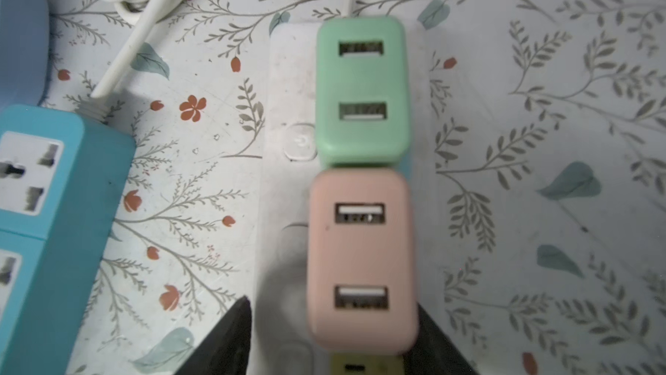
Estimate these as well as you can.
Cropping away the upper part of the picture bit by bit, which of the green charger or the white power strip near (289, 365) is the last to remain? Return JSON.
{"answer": "the white power strip"}
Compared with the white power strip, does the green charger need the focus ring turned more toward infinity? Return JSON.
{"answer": "no"}
